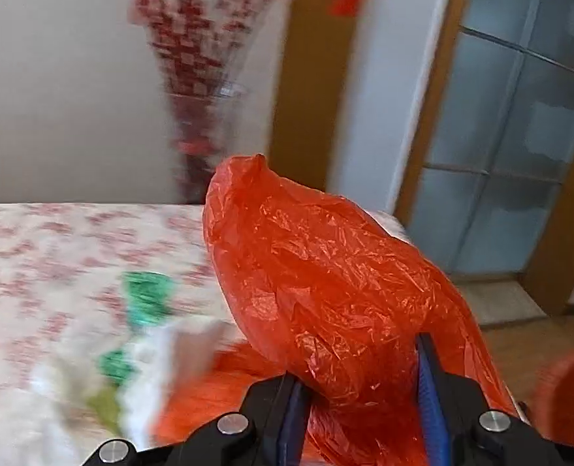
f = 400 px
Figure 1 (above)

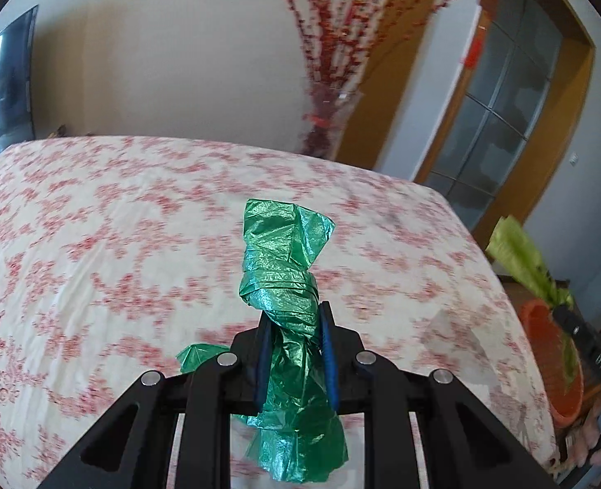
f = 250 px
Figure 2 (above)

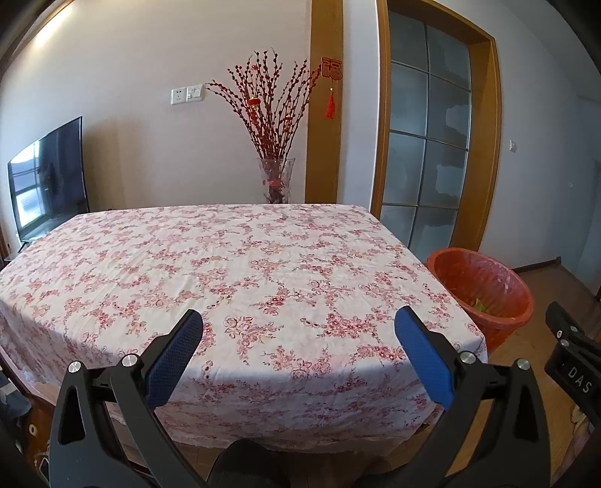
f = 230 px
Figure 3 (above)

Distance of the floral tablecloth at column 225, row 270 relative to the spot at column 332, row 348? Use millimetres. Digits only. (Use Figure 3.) 220
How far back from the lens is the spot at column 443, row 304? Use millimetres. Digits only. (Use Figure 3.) 301
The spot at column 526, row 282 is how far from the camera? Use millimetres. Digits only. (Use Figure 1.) 1729
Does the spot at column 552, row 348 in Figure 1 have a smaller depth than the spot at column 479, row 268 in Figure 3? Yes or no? No
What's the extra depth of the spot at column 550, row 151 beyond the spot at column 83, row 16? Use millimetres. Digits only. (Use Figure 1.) 691
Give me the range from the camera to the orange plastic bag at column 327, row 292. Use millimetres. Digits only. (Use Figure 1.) 108
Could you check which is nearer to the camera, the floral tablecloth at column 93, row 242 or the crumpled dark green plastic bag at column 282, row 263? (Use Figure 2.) crumpled dark green plastic bag
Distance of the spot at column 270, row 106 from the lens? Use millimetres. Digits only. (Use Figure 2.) 760
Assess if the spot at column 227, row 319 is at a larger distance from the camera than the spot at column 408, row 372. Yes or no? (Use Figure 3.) Yes
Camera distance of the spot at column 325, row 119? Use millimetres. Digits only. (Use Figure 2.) 507
